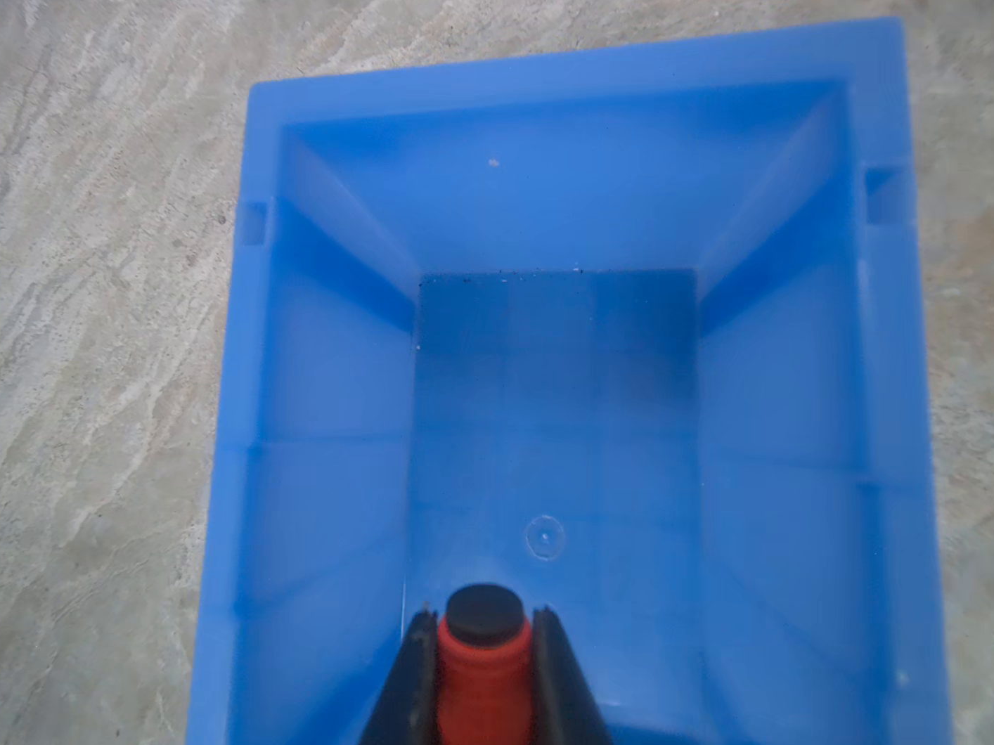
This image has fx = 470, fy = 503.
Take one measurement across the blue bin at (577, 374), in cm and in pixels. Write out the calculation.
Physical span ≈ 15.7 cm
Opposite edges: (220, 405), (926, 405)
Apparent span = 926 − 220 = 706 px
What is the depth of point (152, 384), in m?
0.248
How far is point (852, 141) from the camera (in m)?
0.099
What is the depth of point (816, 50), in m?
0.103
